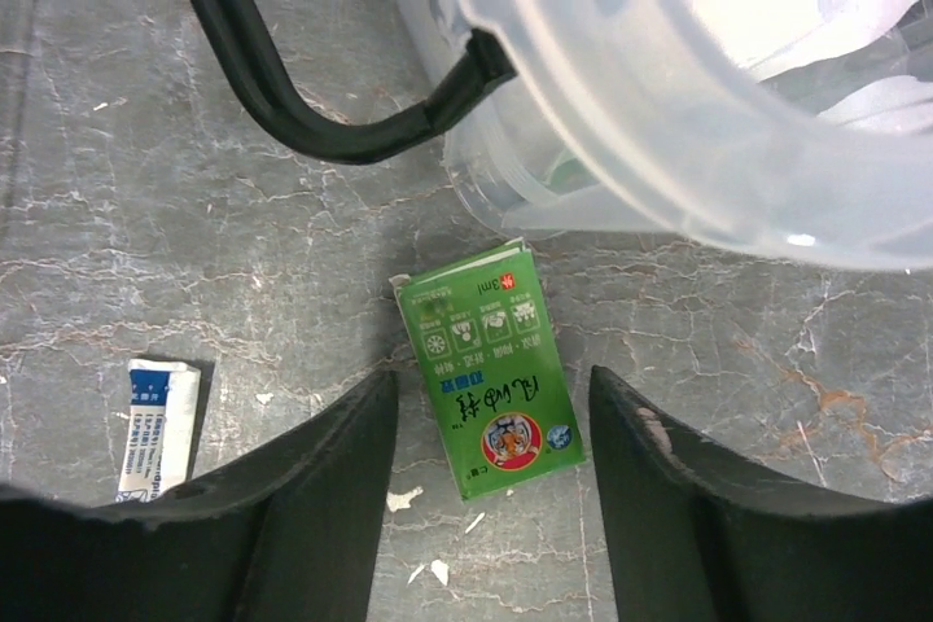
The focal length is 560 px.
| breadth of the green carton at (472, 307) | 3.3 cm |
| length of the green carton at (472, 307) | 5.6 cm |
| the green carton at (472, 307) depth | 13.4 cm |
